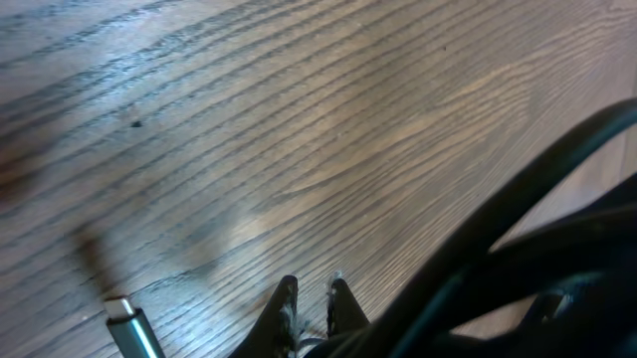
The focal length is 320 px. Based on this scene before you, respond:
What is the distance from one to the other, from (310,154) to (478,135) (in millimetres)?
182

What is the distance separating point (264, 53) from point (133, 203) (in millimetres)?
81

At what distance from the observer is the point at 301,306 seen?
0.182 m

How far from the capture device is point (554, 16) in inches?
13.37

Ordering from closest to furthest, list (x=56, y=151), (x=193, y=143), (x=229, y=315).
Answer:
1. (x=56, y=151)
2. (x=193, y=143)
3. (x=229, y=315)

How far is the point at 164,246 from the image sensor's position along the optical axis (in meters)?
0.129

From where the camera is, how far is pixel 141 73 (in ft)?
0.371

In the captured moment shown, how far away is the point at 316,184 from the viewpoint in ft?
0.567

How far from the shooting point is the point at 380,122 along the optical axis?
196 millimetres

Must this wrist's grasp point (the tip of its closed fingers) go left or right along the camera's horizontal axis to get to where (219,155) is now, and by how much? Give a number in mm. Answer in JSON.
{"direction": "left", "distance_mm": 41}

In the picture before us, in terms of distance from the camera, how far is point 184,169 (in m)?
0.128

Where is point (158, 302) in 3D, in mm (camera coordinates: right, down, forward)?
(-65, 50, 131)

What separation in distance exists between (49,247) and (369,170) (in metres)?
0.154

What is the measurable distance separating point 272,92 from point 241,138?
1.01 inches

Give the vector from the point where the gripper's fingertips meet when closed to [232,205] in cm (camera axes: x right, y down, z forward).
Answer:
(-3.8, -2.2, 4.9)

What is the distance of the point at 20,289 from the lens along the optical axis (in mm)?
103

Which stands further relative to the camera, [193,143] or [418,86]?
[418,86]

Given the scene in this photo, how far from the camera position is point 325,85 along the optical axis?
0.165 metres

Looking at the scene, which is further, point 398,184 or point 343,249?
point 398,184

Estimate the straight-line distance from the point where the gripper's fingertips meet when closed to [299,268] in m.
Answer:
0.082

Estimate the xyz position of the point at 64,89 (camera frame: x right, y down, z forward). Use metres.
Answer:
(-0.080, -0.029, 0.101)

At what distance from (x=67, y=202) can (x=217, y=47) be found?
77 mm

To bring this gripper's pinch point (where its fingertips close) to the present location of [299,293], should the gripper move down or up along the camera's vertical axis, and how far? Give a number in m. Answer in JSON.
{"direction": "down", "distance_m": 0.029}

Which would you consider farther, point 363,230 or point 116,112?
point 363,230

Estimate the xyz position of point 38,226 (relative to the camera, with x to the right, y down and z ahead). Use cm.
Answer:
(-9.0, 1.5, 10.3)

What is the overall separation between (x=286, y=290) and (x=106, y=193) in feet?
0.254

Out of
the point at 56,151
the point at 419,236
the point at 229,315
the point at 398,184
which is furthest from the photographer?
the point at 419,236
